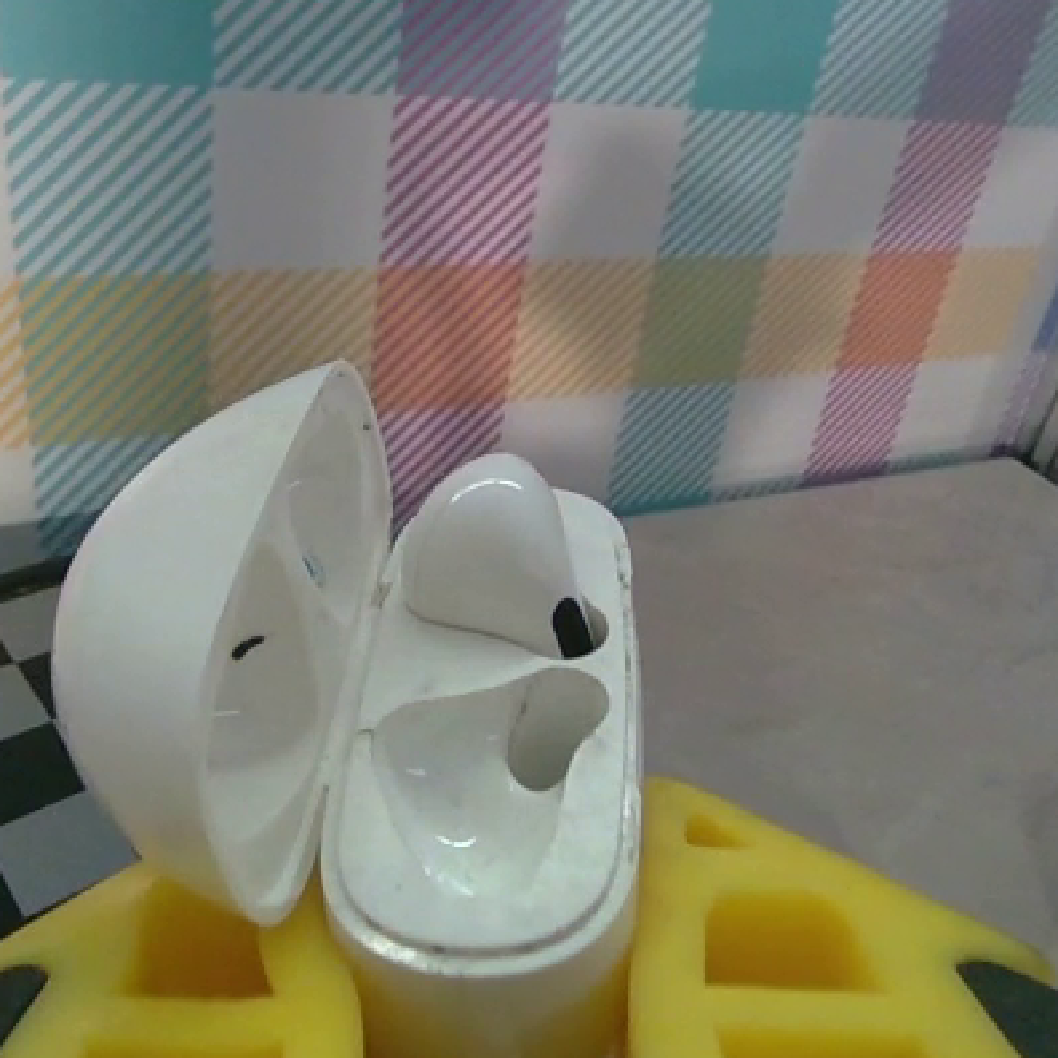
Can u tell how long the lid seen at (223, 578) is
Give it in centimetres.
3.4
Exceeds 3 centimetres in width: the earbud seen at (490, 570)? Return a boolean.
False
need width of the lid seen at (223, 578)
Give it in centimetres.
2.1
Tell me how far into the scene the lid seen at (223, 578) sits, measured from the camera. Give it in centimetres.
6.2
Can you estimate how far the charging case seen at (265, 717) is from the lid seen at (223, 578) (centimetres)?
1.1
